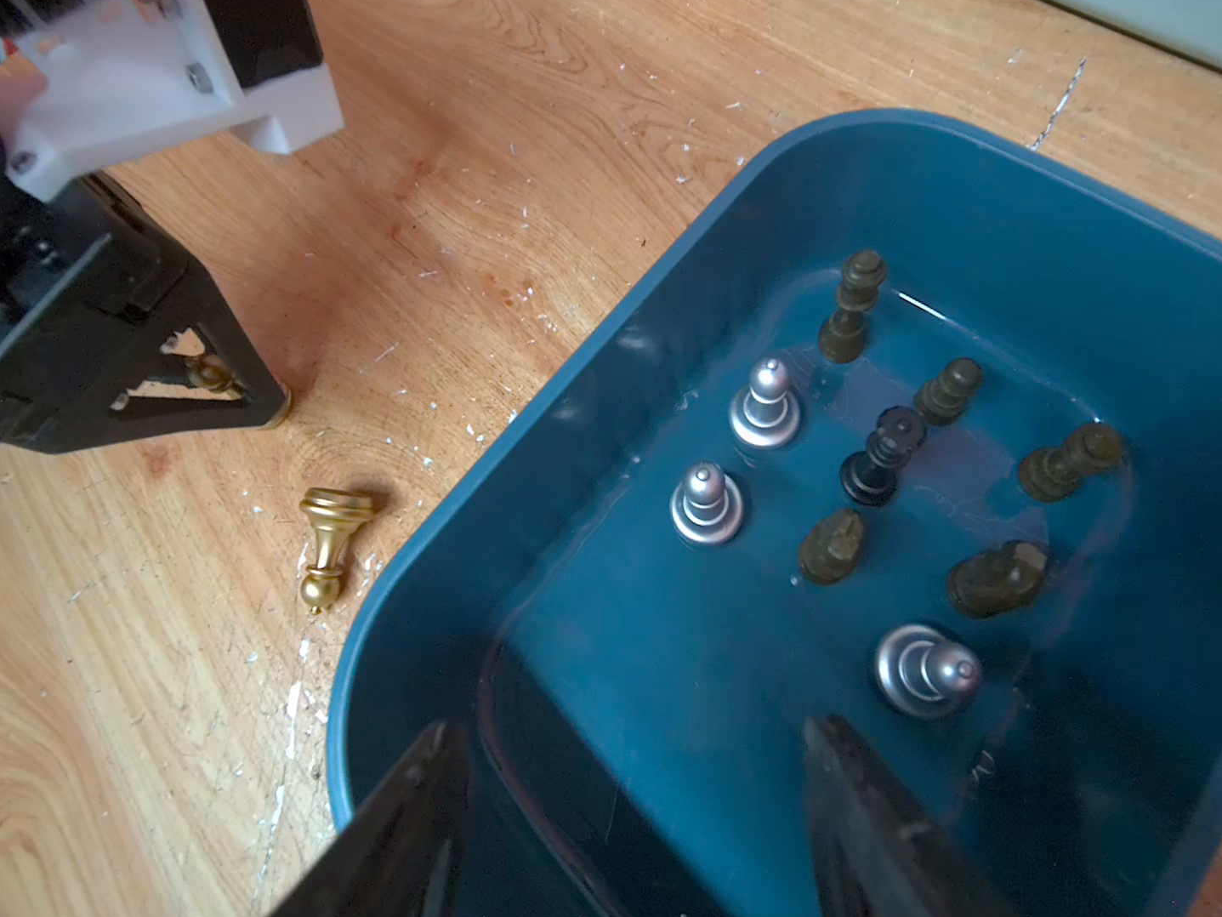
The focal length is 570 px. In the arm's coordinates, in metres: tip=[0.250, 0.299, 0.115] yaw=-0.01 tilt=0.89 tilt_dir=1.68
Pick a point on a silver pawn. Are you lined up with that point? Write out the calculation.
Silver pawn: at (763, 407)
Spot straight below the gripper: (680, 725)
Error right in the picture ≈ 0.033 m
Error up in the picture ≈ 0.096 m
Picture right, in the arm's axes = (cos(yaw), sin(yaw)) = (cos(-0.01), sin(-0.01)) = (1.000, -0.010)
Picture up, in the arm's axes = (-sin(yaw), cos(yaw)) = (0.010, 1.000)
Move = error right × picture right + error up × picture up = 0.033 × (1.000, -0.010) + 0.096 × (0.010, 1.000) = (0.034, 0.096) m
Goal = tip + move = (0.250, 0.299) + (0.034, 0.096) = (0.284, 0.395) m
Length of the move = √(0.034² + 0.096²) = 0.102 m
Lined up (within 0.02 m)? 0.102 ≥ 0.02, so no
